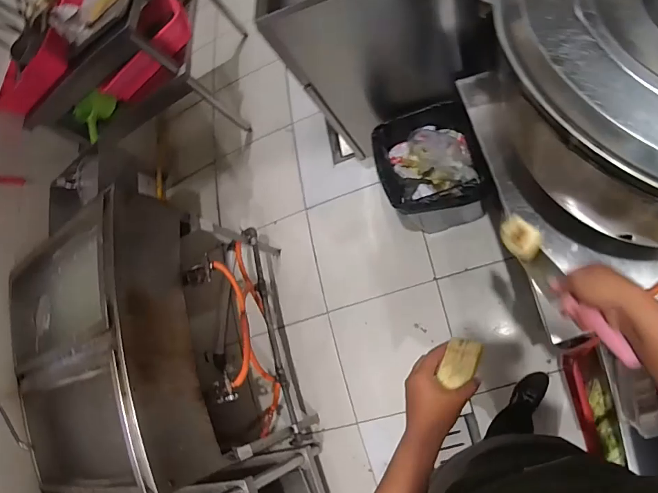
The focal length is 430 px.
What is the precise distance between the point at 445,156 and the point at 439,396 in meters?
0.82

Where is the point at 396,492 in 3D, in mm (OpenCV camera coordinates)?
(60, 263, 401)

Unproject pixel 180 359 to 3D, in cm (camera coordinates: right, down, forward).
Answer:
(-36.0, 24.4, 93.4)

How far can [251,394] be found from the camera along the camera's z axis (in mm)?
1525

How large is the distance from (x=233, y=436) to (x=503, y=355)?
103.5 centimetres

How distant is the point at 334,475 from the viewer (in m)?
1.36

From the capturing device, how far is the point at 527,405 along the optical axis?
112.9cm

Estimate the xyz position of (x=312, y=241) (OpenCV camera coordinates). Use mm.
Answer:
(-60, -20, 1571)

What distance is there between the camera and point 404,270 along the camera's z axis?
4.674 feet

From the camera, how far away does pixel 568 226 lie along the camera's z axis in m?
0.71

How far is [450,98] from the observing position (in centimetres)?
108.8

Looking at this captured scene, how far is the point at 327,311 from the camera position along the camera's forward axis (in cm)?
149.3

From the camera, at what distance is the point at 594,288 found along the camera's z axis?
36.9 cm

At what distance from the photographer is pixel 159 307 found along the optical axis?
0.93m
